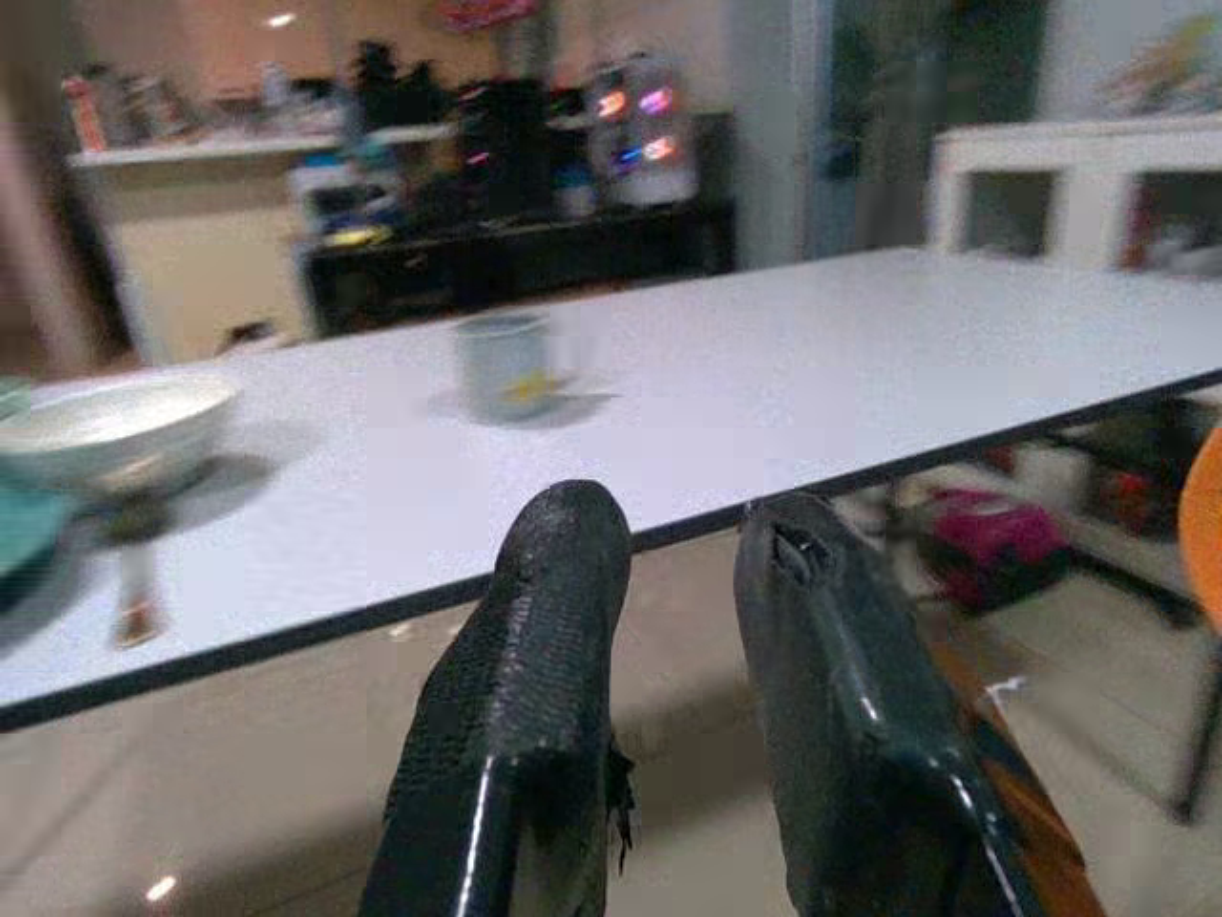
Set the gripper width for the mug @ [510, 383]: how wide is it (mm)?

71

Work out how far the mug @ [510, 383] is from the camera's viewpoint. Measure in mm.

620

